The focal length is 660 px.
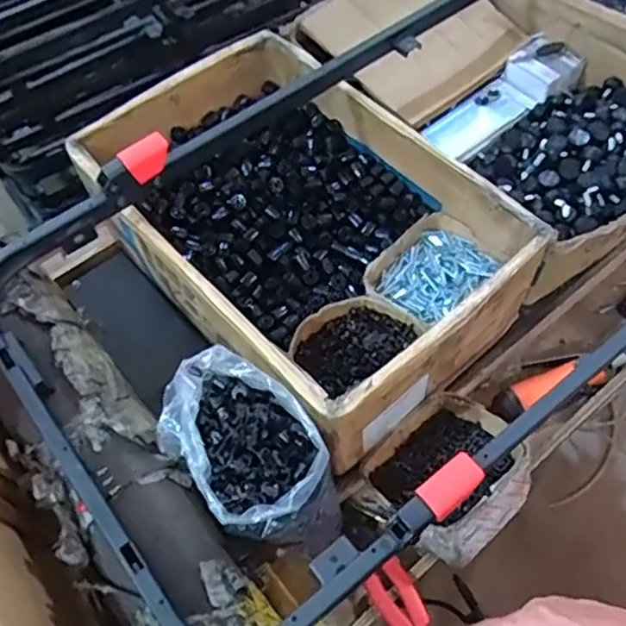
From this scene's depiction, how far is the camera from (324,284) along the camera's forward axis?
0.867 meters

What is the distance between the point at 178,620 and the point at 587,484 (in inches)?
46.49

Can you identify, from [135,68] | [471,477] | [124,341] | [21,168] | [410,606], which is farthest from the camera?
[135,68]

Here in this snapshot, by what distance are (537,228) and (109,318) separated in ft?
1.987

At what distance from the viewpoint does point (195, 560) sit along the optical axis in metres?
0.566

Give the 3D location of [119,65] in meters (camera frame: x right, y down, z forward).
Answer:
(-0.480, -0.612, 1.626)

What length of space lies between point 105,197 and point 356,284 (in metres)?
0.333

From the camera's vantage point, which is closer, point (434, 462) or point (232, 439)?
point (232, 439)

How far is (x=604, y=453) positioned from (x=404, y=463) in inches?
33.28

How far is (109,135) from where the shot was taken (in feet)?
2.839

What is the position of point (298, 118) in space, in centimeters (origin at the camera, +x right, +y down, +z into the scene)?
(-2.1, -28.8, 97.2)

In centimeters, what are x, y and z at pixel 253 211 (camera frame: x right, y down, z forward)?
(-8.3, -14.2, 91.9)

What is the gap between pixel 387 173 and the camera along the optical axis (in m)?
0.917

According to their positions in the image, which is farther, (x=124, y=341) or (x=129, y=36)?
(x=129, y=36)

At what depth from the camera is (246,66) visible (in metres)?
1.000

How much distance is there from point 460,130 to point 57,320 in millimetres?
634

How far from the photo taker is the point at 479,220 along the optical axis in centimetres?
83.1

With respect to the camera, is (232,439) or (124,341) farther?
(124,341)

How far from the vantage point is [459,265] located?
854mm

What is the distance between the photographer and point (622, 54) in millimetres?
942

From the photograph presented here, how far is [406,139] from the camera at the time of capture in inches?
33.07

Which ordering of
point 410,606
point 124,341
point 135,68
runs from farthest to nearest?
point 135,68 → point 124,341 → point 410,606

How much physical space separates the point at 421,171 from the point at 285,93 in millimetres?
238
